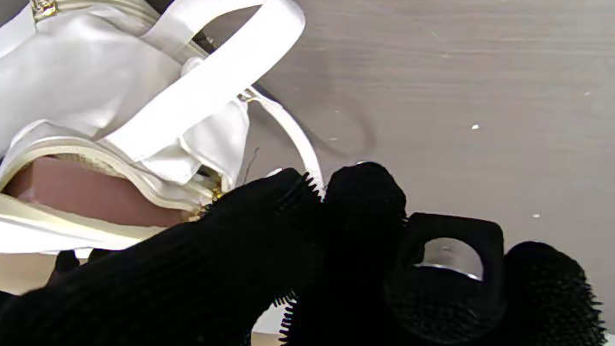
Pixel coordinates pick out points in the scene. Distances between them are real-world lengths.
Give an estimate of the distance between the spot at (465, 71) and the spot at (259, 164).
Around 18.9 centimeters

So how far away from us is the spot at (465, 71) in this picture?
Around 26.5 centimeters

Need the farther of the spot at (266, 248) and the spot at (373, 184) from the camera.
The spot at (373, 184)

